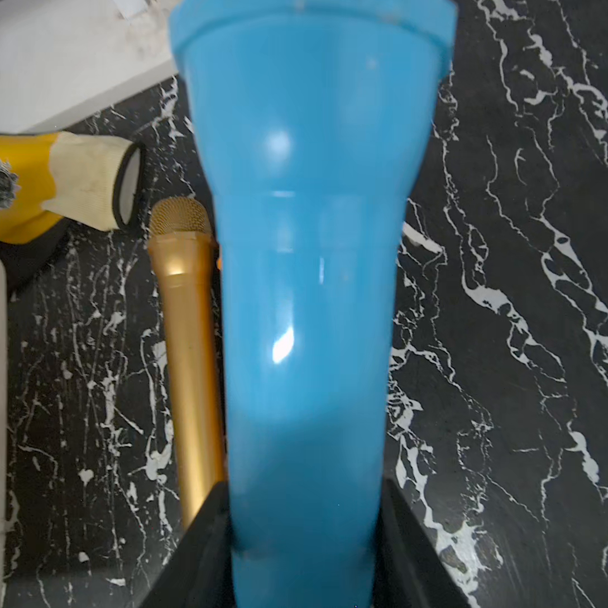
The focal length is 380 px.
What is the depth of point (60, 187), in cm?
30.8
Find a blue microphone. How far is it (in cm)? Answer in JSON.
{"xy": [312, 34], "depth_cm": 5.5}
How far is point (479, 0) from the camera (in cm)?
30.6
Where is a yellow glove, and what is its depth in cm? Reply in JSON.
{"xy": [22, 181], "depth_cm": 31.2}
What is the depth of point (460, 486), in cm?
24.1
